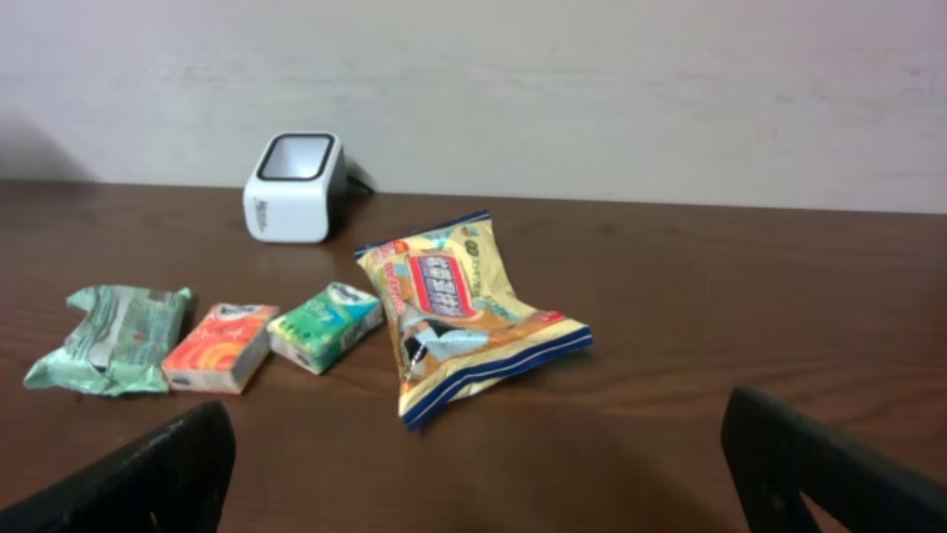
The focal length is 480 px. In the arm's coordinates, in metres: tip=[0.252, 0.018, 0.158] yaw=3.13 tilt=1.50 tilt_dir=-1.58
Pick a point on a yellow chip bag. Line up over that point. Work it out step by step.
Yellow chip bag: pixel (471, 338)
Spot straight below the gripper: below the image
Error right in the image: about -0.002 m
Error up in the image: about 0.169 m
Image right, in the arm's axes = (cos(yaw), sin(yaw)) = (cos(3.13), sin(3.13)) = (-1.000, 0.012)
Image up, in the arm's axes = (-sin(yaw), cos(yaw)) = (-0.012, -1.000)
Move = error right * image right + error up * image up = -0.002 * (-1.000, 0.012) + 0.169 * (-0.012, -1.000) = (0.000, -0.169) m
New position = tip + move = (0.252, 0.018) + (0.000, -0.169) = (0.252, -0.151) m
Distance to move = sqrt(0.000^2 + (-0.169)^2) = 0.169 m
Lined up before moving (within 0.02 m)? 0.169 >= 0.02, so no
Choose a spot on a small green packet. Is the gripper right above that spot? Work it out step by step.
Small green packet: pixel (107, 361)
Spot straight below the gripper: below the image
Error right in the image: about -0.238 m
Error up in the image: about 0.170 m
Image right, in the arm's axes = (cos(yaw), sin(yaw)) = (cos(3.13), sin(3.13)) = (-1.000, 0.012)
Image up, in the arm's axes = (-sin(yaw), cos(yaw)) = (-0.012, -1.000)
Move = error right * image right + error up * image up = -0.238 * (-1.000, 0.012) + 0.170 * (-0.012, -1.000) = (0.236, -0.173) m
New position = tip + move = (0.252, 0.018) + (0.236, -0.173) = (0.488, -0.155) m
Distance to move = sqrt(0.236^2 + (-0.173)^2) = 0.293 m
Lined up (within 0.02 m)? 0.293 >= 0.02, so no
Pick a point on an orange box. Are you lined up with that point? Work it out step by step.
Orange box: pixel (212, 363)
Spot straight below the gripper: below the image
Error right in the image: about -0.173 m
Error up in the image: about 0.176 m
Image right, in the arm's axes = (cos(yaw), sin(yaw)) = (cos(3.13), sin(3.13)) = (-1.000, 0.012)
Image up, in the arm's axes = (-sin(yaw), cos(yaw)) = (-0.012, -1.000)
Move = error right * image right + error up * image up = -0.173 * (-1.000, 0.012) + 0.176 * (-0.012, -1.000) = (0.171, -0.178) m
New position = tip + move = (0.252, 0.018) + (0.171, -0.178) = (0.423, -0.160) m
Distance to move = sqrt(0.171^2 + (-0.178)^2) = 0.247 m
Lined up (within 0.02 m)? 0.247 >= 0.02, so no
